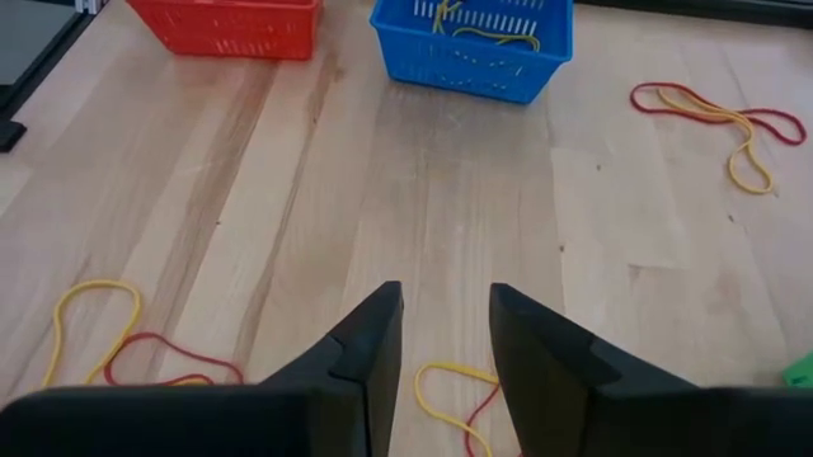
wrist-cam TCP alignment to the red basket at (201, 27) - 17.9 cm to the left, then 9.3 cm up.
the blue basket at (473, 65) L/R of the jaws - Right.
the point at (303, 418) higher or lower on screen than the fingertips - Lower.
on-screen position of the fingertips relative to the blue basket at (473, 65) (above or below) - Below.
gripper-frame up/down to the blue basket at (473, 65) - 6.3 cm up.
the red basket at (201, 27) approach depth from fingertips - 27.0 cm.
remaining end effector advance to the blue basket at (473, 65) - 24.9 cm.
